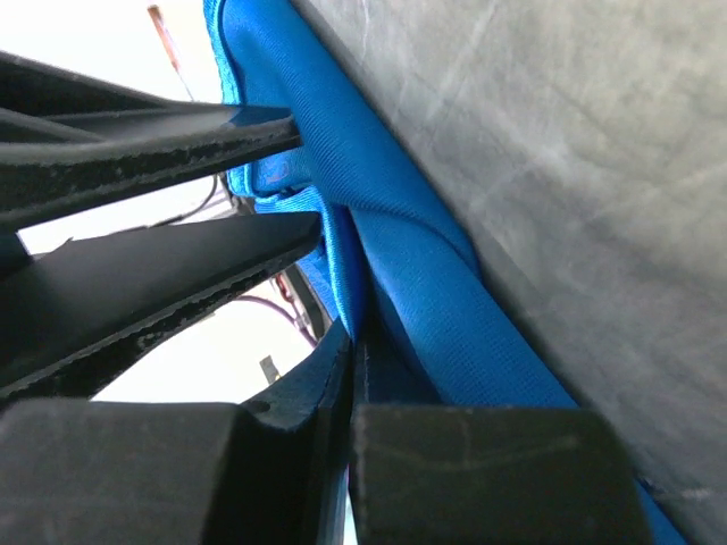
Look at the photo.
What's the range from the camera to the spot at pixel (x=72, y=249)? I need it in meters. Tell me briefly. Close to 0.107 m.
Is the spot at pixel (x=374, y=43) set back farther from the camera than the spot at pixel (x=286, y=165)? No.
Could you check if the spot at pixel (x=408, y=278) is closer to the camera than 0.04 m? No.
